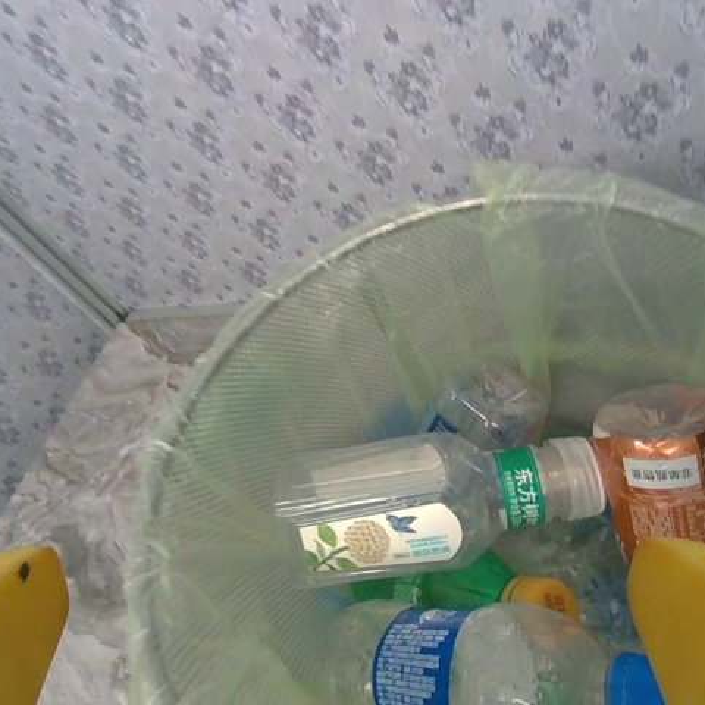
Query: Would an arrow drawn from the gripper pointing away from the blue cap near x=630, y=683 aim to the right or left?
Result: Left.
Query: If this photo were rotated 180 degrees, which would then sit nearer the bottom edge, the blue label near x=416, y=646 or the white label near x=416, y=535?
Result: The white label.
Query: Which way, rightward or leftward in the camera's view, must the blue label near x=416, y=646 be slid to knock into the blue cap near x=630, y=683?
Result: Rightward.
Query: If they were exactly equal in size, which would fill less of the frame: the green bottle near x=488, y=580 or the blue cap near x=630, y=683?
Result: The green bottle.
